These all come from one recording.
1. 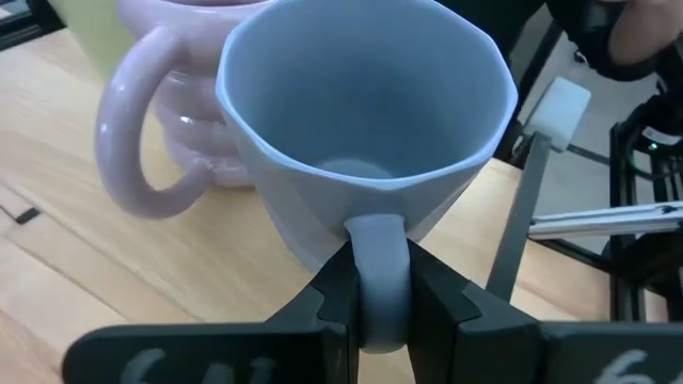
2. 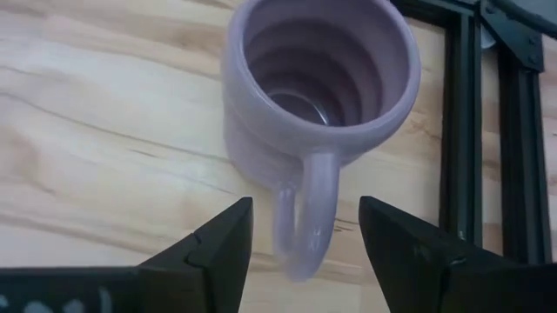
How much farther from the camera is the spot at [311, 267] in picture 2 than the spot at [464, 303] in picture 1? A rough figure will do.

2 inches

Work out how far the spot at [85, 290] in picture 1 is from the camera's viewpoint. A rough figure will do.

12 inches

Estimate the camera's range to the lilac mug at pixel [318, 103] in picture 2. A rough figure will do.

8 inches

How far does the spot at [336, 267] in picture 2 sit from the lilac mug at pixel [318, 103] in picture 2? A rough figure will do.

5 inches

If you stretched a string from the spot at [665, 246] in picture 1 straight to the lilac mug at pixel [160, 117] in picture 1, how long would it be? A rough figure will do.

17 inches

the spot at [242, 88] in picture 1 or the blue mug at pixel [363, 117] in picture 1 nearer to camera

the spot at [242, 88] in picture 1

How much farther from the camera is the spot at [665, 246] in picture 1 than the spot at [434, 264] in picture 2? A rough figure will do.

10 inches

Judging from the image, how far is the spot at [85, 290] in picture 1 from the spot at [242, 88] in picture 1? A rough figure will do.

12 inches

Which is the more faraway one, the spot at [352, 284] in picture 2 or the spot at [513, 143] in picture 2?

the spot at [513, 143] in picture 2

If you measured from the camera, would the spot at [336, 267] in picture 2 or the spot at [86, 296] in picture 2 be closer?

the spot at [86, 296] in picture 2

